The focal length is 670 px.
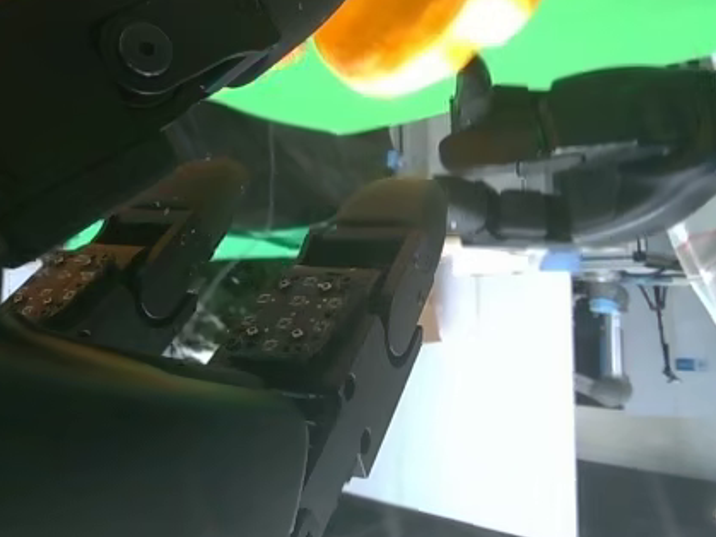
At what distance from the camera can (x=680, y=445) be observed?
4.598 meters

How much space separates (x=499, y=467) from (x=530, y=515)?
18.1 centimetres

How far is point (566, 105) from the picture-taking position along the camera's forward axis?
0.288 meters

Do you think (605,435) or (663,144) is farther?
(605,435)

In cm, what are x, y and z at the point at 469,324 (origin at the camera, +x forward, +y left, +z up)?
(232.7, -37.7, -18.8)

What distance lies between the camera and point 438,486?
92.99 inches

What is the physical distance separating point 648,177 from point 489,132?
7.4cm

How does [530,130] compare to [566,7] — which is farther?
[566,7]

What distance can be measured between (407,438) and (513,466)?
0.365 metres

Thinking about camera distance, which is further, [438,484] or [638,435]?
[638,435]

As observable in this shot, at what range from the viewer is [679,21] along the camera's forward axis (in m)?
0.510

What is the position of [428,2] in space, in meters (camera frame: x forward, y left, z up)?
(0.194, -0.021, 0.079)

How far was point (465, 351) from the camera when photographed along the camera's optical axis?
2.331 metres

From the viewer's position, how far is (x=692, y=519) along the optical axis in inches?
175.81

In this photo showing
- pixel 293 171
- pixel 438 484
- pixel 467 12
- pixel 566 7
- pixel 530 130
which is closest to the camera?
pixel 467 12

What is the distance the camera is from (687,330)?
4.473 metres

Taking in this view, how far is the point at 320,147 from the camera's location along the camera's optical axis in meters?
1.102

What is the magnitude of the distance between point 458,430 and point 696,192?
213.4 centimetres

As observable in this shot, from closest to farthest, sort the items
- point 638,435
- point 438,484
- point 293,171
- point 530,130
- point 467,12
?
point 467,12, point 530,130, point 293,171, point 438,484, point 638,435

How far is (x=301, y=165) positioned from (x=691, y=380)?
421.1cm

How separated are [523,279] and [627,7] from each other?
1.833 meters

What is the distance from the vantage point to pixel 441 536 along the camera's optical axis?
4.120 metres

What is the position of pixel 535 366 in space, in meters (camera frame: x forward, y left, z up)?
(2.263, -0.584, -0.323)
